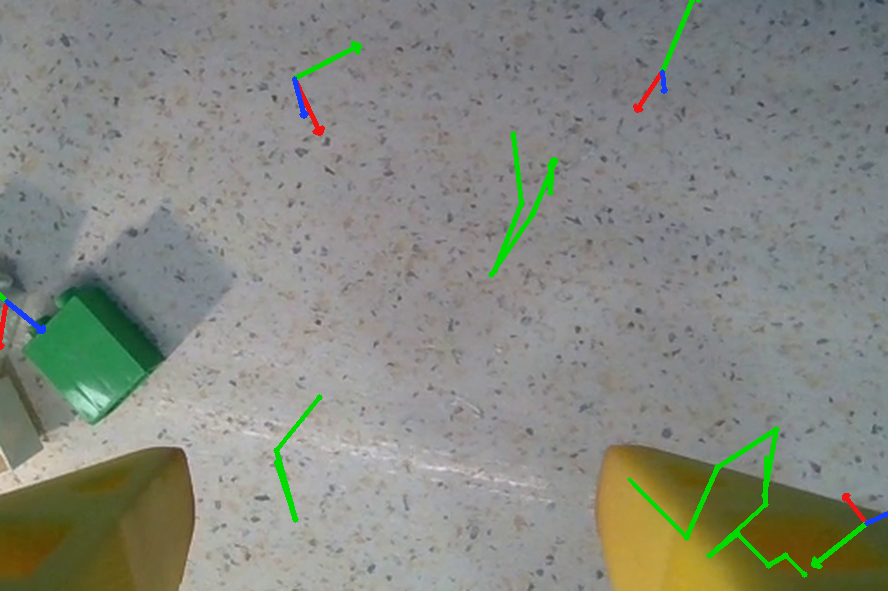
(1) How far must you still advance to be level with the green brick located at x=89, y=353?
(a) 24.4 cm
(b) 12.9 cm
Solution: b
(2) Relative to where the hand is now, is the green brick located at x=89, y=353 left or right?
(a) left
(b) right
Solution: a
